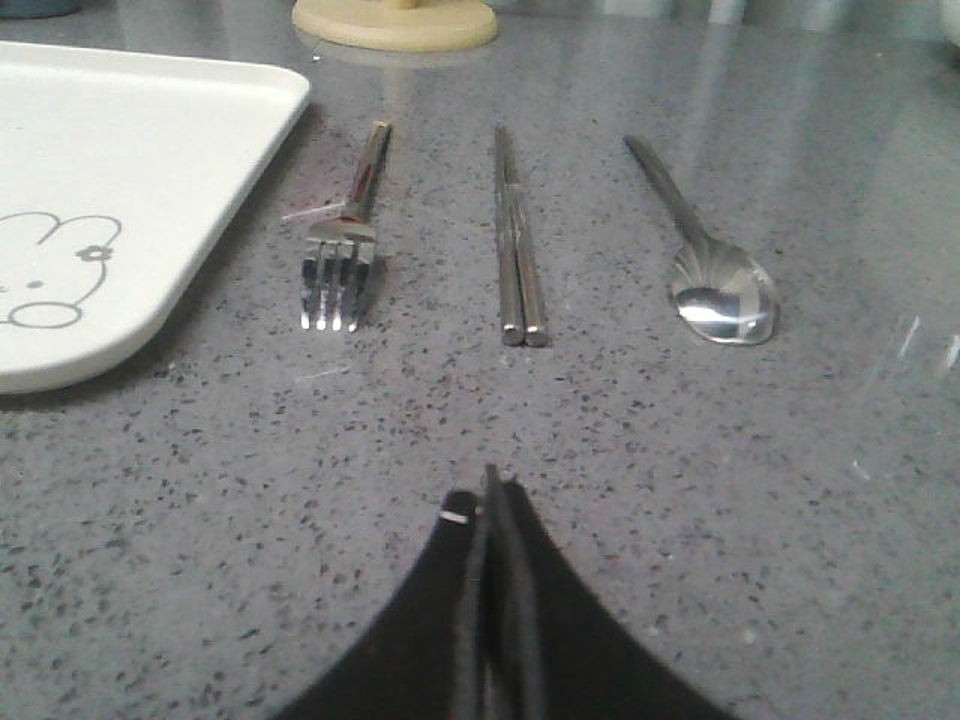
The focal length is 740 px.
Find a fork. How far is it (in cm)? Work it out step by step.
Pixel: (341, 243)
Endpoints: (316, 222), (374, 229)
Apparent size = sqrt((374 - 316)^2 + (229 - 222)^2) = 58 px
Physical size ≈ 2.0 cm
Depth = focal length * physical size / apparent size = 740 * 2.0 / 58 = 25.5 cm
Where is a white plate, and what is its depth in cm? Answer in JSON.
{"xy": [135, 153], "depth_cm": 32.3}
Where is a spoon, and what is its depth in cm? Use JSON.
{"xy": [722, 291], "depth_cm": 26.3}
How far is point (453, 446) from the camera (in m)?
0.193
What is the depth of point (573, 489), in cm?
18.4
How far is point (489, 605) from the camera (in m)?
0.092
